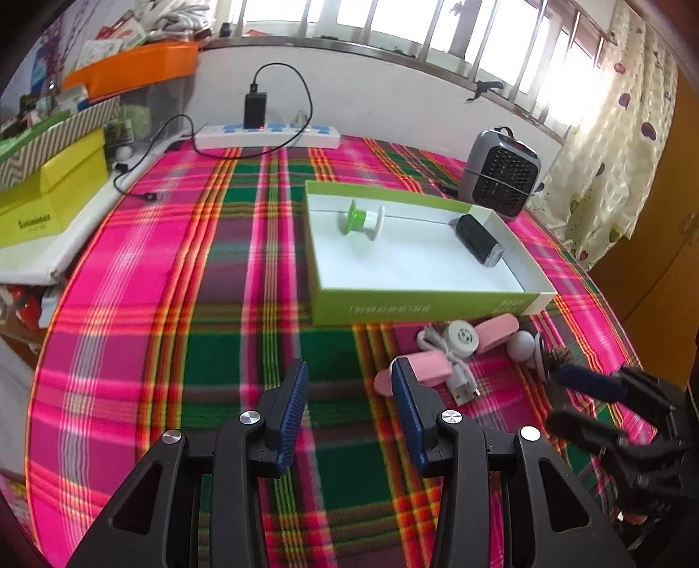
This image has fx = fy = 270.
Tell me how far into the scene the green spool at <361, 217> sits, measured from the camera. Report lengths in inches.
9.1
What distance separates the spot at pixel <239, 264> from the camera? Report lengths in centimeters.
20.1
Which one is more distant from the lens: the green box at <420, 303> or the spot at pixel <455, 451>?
green box at <420, 303>
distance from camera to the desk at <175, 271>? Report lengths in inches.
7.2
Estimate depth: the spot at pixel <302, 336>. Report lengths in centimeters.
17.2
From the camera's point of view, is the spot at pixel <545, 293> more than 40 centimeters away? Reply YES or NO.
NO.
